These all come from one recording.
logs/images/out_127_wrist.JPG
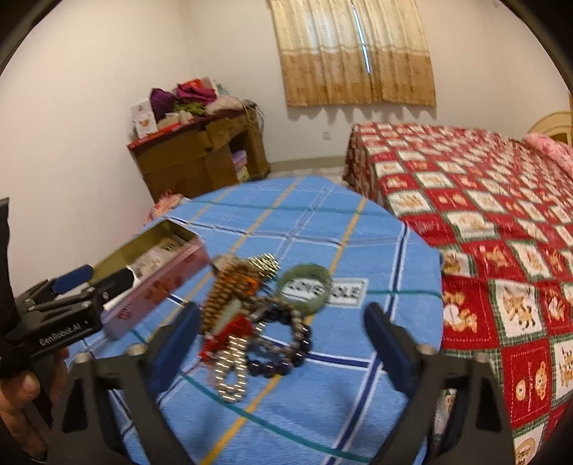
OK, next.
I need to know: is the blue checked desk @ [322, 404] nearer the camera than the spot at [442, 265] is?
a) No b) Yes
b)
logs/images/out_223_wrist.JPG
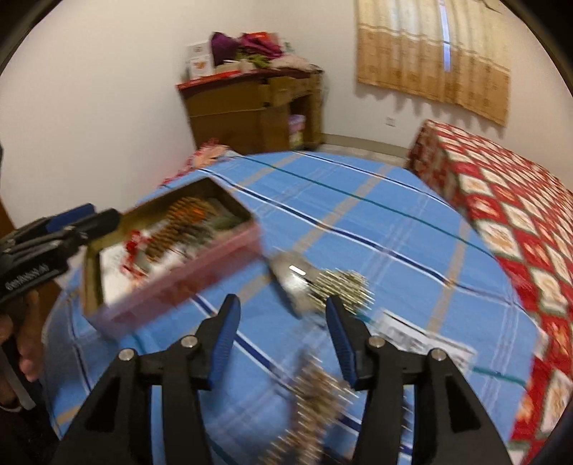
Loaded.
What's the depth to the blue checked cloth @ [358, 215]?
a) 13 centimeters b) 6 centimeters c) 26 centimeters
c)
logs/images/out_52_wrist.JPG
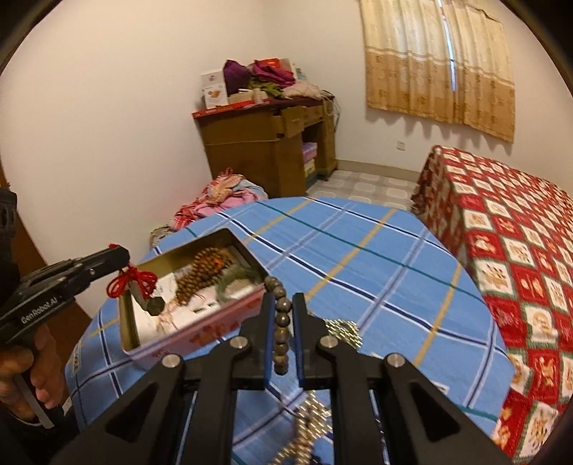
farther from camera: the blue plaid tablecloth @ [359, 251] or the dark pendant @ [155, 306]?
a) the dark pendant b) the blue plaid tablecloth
b)
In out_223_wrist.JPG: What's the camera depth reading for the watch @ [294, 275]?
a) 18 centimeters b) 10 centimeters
a)
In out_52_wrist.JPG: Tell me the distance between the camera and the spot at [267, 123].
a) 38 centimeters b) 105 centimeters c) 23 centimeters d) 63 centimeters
b)
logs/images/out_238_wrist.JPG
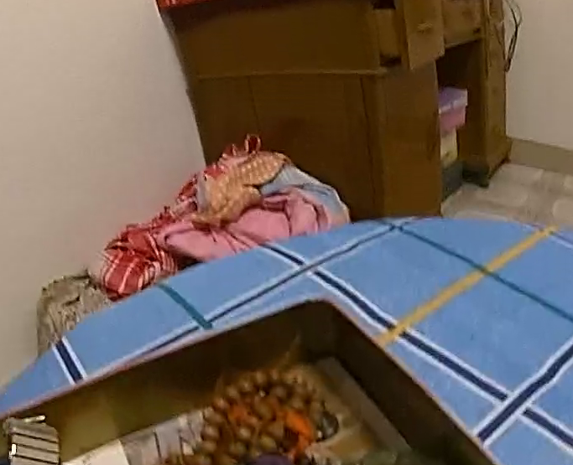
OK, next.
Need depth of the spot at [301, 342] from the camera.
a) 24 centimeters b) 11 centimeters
a)
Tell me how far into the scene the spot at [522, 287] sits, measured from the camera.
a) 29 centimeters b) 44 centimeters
a)
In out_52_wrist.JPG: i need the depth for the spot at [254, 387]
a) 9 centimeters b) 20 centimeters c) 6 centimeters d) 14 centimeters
c)
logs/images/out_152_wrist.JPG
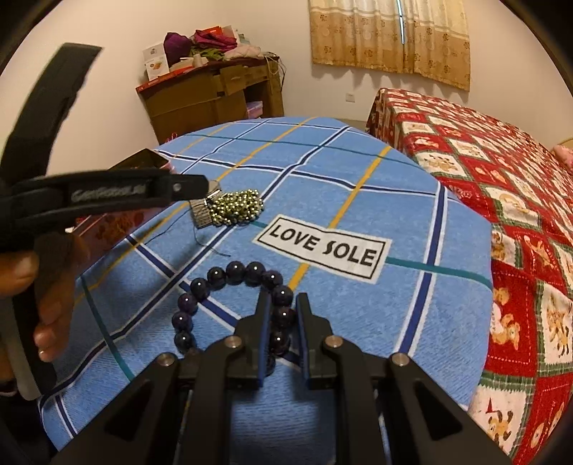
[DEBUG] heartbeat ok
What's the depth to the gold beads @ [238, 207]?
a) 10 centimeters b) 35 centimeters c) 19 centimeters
c)
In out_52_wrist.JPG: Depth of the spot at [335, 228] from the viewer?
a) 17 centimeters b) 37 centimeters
b)
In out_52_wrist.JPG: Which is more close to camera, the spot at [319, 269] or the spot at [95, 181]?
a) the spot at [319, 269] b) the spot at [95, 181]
a)
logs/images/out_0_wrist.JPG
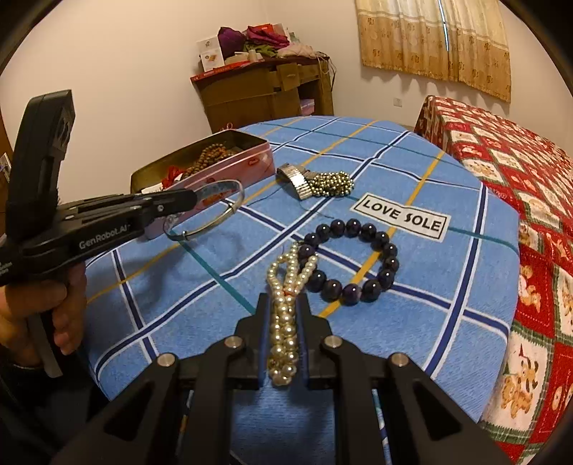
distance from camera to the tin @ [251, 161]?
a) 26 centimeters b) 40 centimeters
a)
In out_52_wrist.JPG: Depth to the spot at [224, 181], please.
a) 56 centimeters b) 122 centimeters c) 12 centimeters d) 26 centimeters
b)
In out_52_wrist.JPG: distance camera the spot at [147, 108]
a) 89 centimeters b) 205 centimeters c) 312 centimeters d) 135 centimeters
a)
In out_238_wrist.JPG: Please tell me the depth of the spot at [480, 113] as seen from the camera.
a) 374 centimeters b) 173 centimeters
b)
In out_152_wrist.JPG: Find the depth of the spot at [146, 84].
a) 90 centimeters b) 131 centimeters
a)
